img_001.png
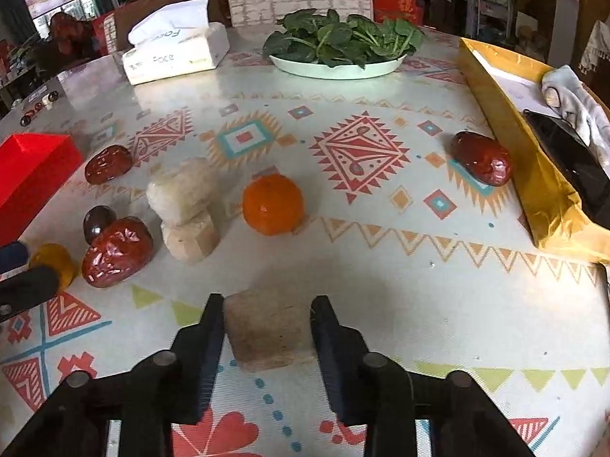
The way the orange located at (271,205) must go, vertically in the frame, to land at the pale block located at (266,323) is down.
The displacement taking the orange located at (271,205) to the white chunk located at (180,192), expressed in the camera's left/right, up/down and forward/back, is 4.4 centimeters to the left, 0.6 centimeters up and 0.7 centimeters back.
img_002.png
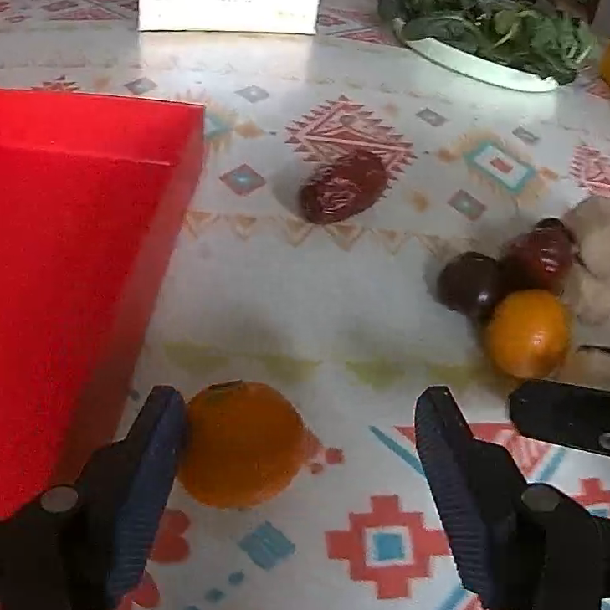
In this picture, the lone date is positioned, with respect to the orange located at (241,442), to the right.
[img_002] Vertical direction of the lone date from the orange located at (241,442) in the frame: up
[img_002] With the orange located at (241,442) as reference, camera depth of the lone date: farther.
